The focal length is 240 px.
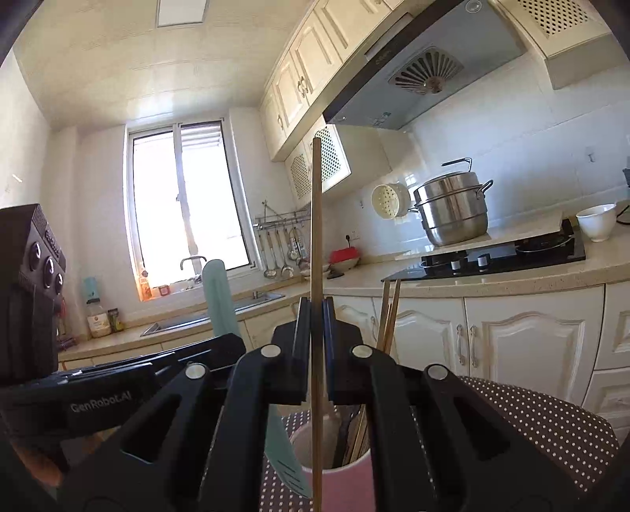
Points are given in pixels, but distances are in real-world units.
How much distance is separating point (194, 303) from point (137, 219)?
2.502ft

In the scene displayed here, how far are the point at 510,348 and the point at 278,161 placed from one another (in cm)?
192.8

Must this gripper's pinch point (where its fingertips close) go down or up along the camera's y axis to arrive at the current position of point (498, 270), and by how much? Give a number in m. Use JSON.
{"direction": "down", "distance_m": 0.038}

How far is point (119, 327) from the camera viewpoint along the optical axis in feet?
3.555

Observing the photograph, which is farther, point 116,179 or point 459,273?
point 116,179

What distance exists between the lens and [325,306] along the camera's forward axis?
112 millimetres

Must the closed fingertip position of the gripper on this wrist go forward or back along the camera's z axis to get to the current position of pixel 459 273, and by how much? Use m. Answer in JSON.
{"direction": "forward", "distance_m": 0.511}

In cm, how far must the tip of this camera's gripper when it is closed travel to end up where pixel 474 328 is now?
61.0

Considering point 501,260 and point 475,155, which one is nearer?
point 501,260

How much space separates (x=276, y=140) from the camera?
1699 millimetres

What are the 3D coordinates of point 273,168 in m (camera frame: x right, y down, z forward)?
(-0.344, -0.598, 1.875)

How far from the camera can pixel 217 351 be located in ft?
0.365

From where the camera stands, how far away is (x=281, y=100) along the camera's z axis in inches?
58.99

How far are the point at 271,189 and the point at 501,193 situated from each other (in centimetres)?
156.5

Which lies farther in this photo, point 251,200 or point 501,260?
point 251,200

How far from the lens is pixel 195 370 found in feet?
0.210

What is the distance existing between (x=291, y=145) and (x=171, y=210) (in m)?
1.020

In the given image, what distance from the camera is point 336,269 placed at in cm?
171.9

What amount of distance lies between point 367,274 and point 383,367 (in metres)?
1.227

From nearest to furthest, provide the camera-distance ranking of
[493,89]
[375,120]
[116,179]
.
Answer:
[493,89]
[375,120]
[116,179]

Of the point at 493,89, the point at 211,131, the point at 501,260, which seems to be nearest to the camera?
the point at 501,260

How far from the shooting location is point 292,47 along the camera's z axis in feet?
3.914

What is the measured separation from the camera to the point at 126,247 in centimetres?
127.8

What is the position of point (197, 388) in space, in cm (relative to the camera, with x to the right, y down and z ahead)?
(-3.5, 4.4, 5.6)

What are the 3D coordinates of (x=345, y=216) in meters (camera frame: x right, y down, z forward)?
(0.229, -0.213, 1.913)

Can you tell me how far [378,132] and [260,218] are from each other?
1.034 m

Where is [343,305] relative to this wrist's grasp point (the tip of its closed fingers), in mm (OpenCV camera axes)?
(126, 257, 977)
